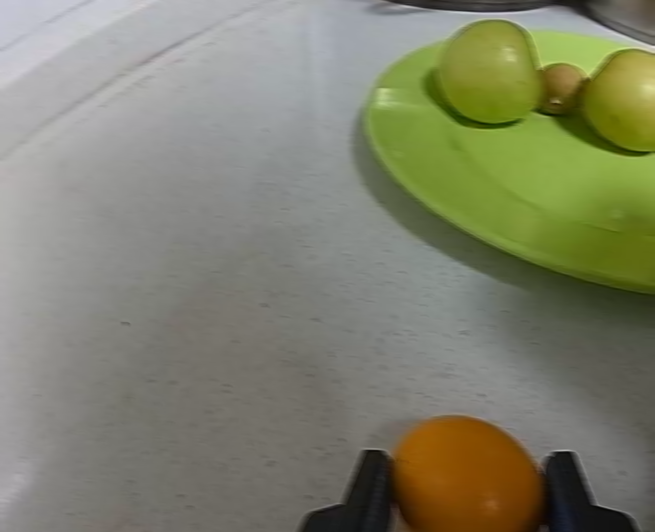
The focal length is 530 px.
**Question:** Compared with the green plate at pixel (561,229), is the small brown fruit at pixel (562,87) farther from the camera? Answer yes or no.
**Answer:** yes

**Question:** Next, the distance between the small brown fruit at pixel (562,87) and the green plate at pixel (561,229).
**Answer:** Around 3.8 inches, point to point.

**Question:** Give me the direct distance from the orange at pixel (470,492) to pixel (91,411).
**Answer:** About 4.9 inches, straight-line.

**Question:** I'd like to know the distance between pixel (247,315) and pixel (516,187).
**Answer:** Roughly 4.5 inches.

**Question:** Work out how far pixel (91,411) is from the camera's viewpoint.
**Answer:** Approximately 6.2 inches.

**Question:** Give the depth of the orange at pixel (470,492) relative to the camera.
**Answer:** Depth: 3.8 inches.

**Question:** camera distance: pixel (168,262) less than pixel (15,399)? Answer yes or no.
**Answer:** no

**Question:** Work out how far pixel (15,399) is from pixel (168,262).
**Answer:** It's about 3.1 inches.

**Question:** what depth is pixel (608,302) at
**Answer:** Close to 6.4 inches.

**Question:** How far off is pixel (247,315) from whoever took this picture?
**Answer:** I'd estimate 7.0 inches.

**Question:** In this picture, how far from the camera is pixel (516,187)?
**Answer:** It's 7.9 inches away.

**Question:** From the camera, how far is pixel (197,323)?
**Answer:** 7.0 inches, roughly.

